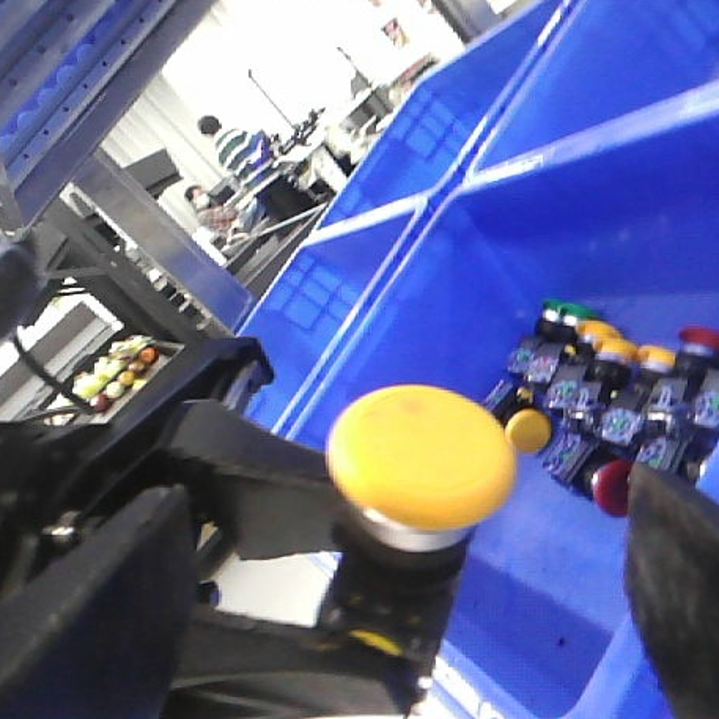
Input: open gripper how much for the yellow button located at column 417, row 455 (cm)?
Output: about 3.9 cm
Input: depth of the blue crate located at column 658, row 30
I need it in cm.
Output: about 77.5 cm
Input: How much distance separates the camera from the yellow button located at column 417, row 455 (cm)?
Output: about 15.6 cm
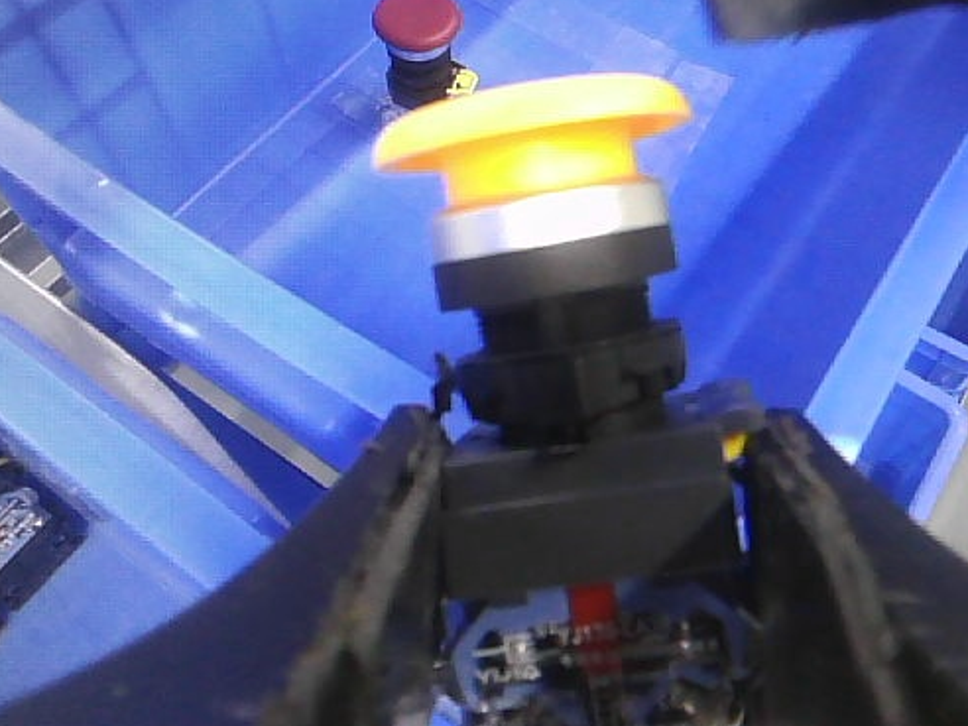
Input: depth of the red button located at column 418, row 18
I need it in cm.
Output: about 42.4 cm
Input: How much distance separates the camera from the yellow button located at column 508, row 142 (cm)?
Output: about 10.7 cm
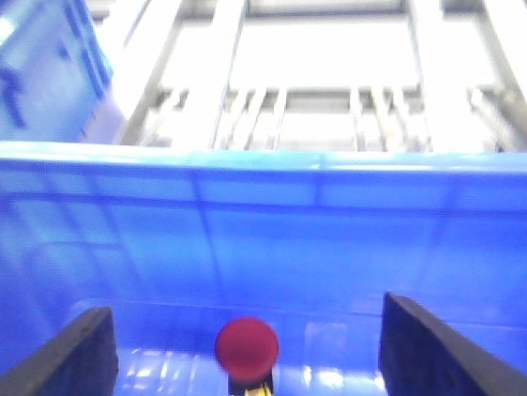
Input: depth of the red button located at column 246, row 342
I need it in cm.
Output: about 27.5 cm
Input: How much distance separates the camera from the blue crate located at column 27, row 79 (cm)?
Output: about 41.1 cm
